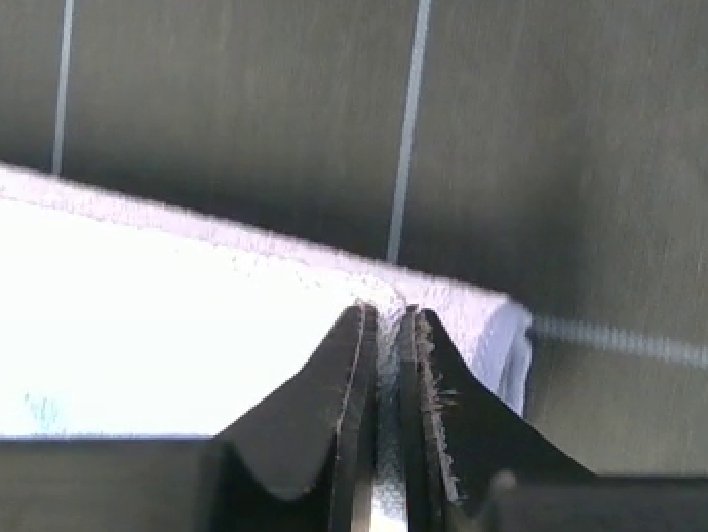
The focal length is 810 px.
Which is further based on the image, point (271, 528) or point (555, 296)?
point (555, 296)

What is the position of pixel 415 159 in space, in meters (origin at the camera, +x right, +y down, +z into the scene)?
(0.016, -0.027, 0.201)

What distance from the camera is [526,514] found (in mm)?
40

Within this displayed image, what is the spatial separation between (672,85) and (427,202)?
64 millimetres

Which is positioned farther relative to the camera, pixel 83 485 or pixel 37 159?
pixel 37 159

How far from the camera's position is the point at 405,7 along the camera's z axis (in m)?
0.198

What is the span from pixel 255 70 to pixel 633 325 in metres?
0.117

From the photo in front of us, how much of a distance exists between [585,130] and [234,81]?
0.311 ft

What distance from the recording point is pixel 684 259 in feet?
0.589

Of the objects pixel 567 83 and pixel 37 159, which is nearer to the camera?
pixel 567 83

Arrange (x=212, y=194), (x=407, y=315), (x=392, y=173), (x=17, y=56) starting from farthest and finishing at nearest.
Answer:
1. (x=17, y=56)
2. (x=212, y=194)
3. (x=392, y=173)
4. (x=407, y=315)

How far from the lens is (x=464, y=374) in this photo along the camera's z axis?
0.361ft

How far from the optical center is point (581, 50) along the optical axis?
183 millimetres

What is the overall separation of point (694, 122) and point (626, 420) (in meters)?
0.071

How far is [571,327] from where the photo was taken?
191mm

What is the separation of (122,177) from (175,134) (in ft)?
0.072

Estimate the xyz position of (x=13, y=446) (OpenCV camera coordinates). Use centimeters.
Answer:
(-1.5, 0.8, 3.6)

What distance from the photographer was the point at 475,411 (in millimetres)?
96

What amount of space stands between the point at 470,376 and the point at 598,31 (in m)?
0.108

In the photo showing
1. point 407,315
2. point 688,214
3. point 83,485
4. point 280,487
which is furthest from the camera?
point 688,214

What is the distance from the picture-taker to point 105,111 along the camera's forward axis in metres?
0.236

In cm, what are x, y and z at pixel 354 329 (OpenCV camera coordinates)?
(0.0, 1.0, 13.2)

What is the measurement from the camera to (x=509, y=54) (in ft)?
0.622
